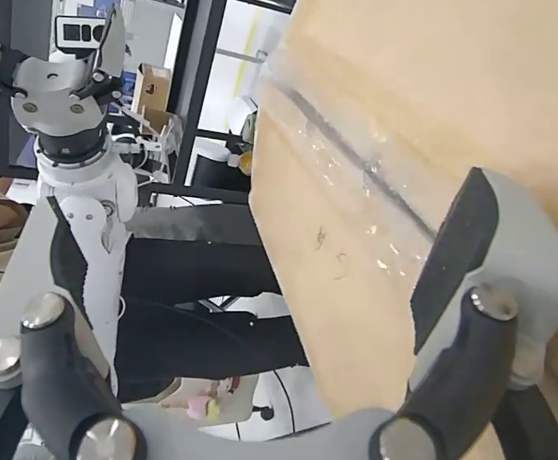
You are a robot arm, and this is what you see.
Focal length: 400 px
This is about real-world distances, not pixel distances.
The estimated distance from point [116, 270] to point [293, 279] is 0.32m.
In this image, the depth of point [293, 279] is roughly 0.27m.
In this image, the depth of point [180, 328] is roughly 0.90m.
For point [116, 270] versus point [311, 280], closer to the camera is point [311, 280].
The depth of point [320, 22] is 0.24m.
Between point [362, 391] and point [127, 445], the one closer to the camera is point [127, 445].
